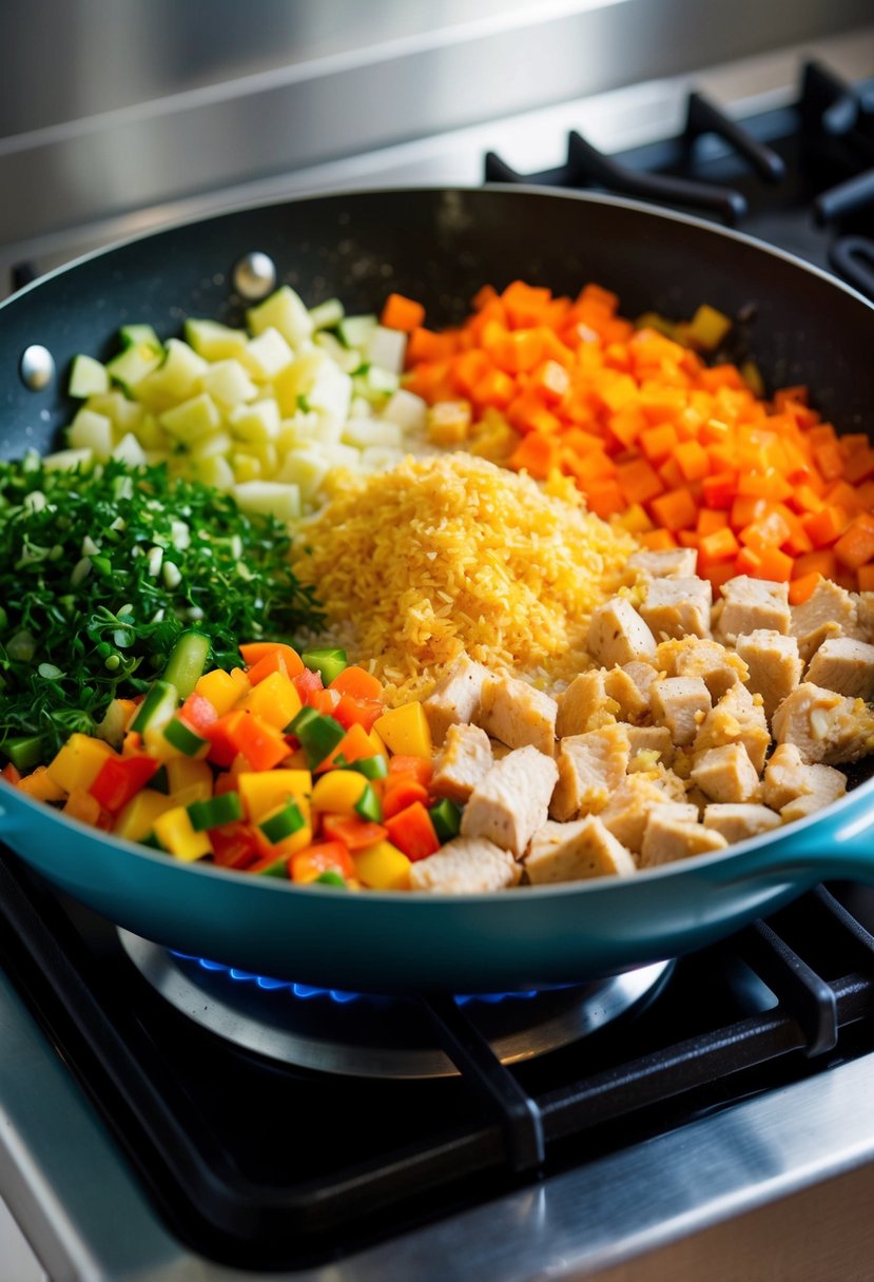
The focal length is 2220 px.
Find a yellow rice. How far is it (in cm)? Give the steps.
Pixel: (459, 571)
Edges: (297, 562), (628, 580)
Apparent span = sqrt((628 - 297)^2 + (580 - 562)^2) = 331 px
Actual span: about 11.6 cm
Depth = focal length * actual span / apparent span = 2220 * 11.6 / 331 = 77.8 cm
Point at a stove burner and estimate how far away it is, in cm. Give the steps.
Pixel: (380, 1018)
Edges: (137, 968), (653, 995)
Apparent span = sqrt((653 - 137)^2 + (995 - 968)^2) = 517 px
Actual span: about 15.4 cm
Depth = focal length * actual span / apparent span = 2220 * 15.4 / 517 = 66.1 cm
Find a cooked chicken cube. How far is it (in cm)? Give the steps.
Pixel: (576, 853)
Edges: (525, 855), (628, 853)
Apparent span = sqrt((628 - 525)^2 + (855 - 853)^2) = 103 px
Actual span: about 3.0 cm
Depth = focal length * actual span / apparent span = 2220 * 3.0 / 103 = 64.7 cm
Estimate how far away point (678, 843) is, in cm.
64.2
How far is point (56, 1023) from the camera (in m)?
0.658
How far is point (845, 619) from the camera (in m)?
0.772
